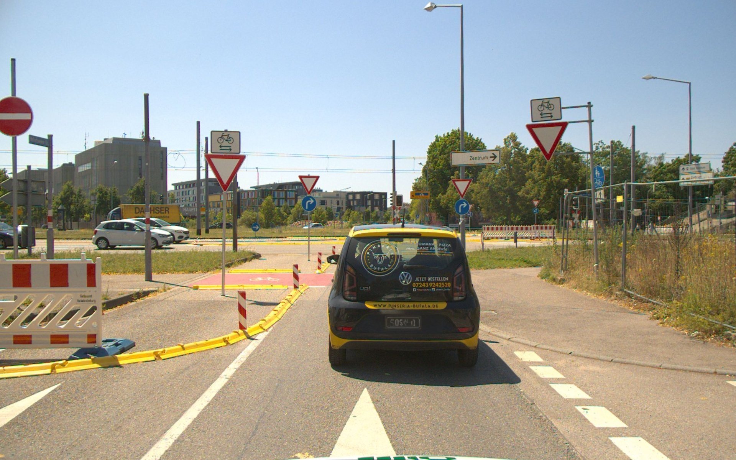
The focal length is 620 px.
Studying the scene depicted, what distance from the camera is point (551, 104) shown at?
42.0 feet

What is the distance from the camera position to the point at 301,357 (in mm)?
7053

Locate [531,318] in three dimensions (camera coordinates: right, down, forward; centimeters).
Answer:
(242, 135, 951)

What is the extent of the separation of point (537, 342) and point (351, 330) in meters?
3.00

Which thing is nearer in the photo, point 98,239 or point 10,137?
point 10,137

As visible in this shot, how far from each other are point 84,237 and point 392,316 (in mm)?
30232

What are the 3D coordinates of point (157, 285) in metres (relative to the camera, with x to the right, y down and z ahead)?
(-5.26, 1.37, 15.04)

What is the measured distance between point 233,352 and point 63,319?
3.81 m

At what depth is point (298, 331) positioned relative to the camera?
8.73 meters

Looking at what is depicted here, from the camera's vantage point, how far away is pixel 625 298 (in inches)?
410

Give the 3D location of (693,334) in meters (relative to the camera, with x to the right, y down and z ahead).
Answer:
(4.10, 1.32, 7.96)

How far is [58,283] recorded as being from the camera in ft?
23.4

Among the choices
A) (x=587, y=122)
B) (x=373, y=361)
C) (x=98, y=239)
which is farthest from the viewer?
(x=98, y=239)

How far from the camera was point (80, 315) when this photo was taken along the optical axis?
9826 millimetres

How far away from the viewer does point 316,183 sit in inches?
972

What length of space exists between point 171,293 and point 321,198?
11689 mm

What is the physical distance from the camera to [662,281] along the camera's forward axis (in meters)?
9.80

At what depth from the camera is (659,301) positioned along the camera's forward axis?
845cm

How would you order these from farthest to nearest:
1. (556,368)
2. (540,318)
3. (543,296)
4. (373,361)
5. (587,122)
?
(587,122) > (543,296) > (540,318) > (556,368) > (373,361)

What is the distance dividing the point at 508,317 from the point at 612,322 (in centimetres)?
152

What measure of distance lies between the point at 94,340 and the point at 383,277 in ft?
12.0

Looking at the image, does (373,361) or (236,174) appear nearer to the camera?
(373,361)

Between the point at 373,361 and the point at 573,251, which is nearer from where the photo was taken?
the point at 373,361
